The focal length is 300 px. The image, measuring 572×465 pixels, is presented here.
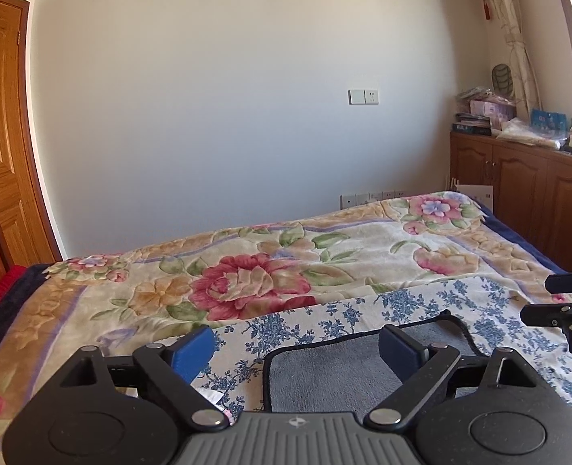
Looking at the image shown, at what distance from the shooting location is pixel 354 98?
4.917ft

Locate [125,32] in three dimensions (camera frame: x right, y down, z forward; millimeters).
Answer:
(-867, -1097, 1176)

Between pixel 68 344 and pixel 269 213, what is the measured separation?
129.5 cm

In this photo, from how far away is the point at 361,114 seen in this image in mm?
1530

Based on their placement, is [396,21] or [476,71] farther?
[476,71]

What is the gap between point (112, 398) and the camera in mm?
58

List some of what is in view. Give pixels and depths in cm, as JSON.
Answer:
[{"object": "floral blanket", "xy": [255, 279], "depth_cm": 66.4}, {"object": "grey towel", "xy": [336, 371], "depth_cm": 35.3}, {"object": "blue-flowered white cloth", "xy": [489, 303], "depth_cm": 43.3}]

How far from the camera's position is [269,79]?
1.413 metres

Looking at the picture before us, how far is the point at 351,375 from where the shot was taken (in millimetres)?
342

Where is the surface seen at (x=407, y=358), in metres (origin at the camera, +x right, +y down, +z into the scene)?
(0.048, 0.049, 0.105)

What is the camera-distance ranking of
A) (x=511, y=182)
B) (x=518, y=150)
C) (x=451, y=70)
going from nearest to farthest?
(x=518, y=150) < (x=511, y=182) < (x=451, y=70)

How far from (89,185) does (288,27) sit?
1378 millimetres

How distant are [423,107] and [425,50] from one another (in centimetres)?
37.9

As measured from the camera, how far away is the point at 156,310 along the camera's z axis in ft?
1.910

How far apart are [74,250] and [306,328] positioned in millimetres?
1758

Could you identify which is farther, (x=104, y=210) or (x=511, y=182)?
(x=104, y=210)

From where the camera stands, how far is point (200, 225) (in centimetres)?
163.0

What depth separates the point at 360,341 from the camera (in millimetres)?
400
